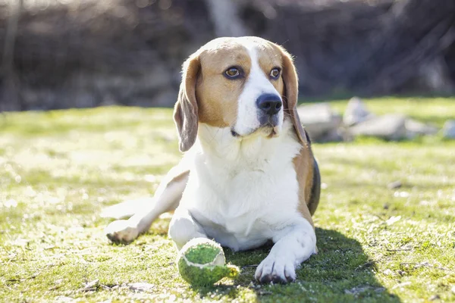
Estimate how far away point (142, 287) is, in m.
3.301
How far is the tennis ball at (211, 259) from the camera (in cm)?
324.2
